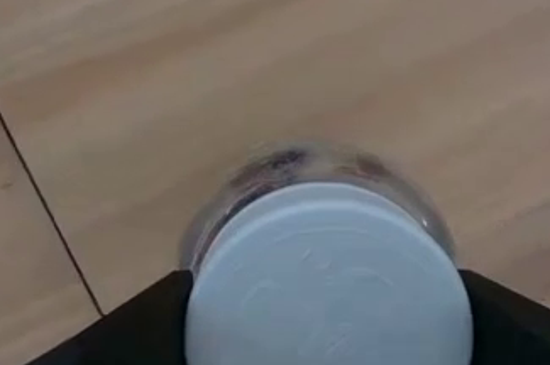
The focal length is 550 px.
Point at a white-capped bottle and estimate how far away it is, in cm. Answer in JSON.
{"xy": [325, 323], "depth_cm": 8.8}
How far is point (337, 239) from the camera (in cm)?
8.6
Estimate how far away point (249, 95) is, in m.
0.234
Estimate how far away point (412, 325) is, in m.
0.089
